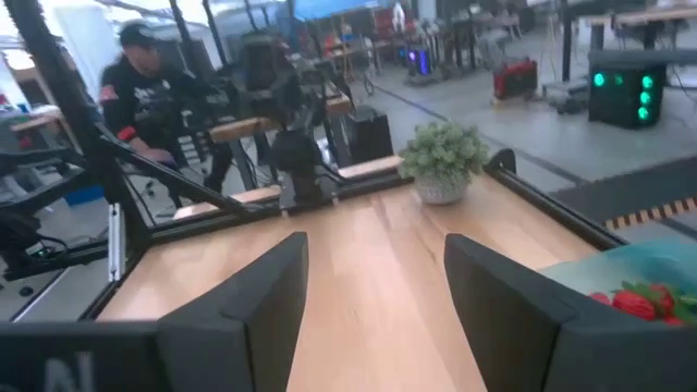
> Which is at a greater distance from the camera, pixel (503, 351) or pixel (401, 180)?
Pixel (401, 180).
> How far away does pixel (396, 299) sit from the point where this was shot? A rough figure will do.
Roughly 0.44 m.
> Estimate depth: pixel (440, 32). A rough figure will do.
Roughly 5.06 m.
> camera distance: pixel (82, 110) less than pixel (620, 89)? Answer yes or no.
Yes.
> what's the real distance pixel (283, 268) to pixel (440, 32)
A rough figure will do.
Roughly 5.67 m.
> Tell me how far into the scene pixel (283, 268) sits, measured from the camera. A rough figure will do.
Roughly 0.08 m.
> Estimate the real-world distance between pixel (396, 299) and pixel (82, 110). A rough figure will do.
Roughly 0.63 m.
